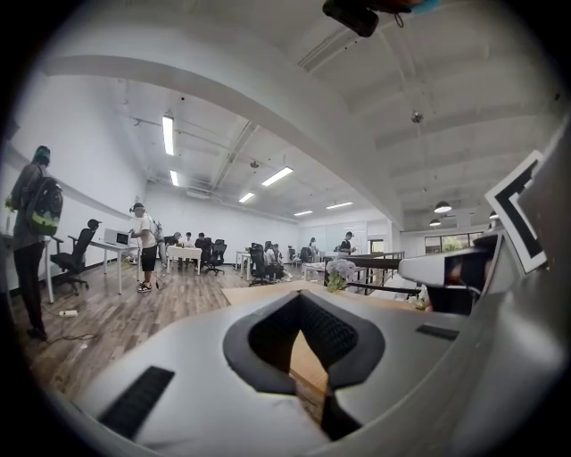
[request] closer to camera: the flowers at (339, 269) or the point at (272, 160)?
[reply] flowers at (339, 269)
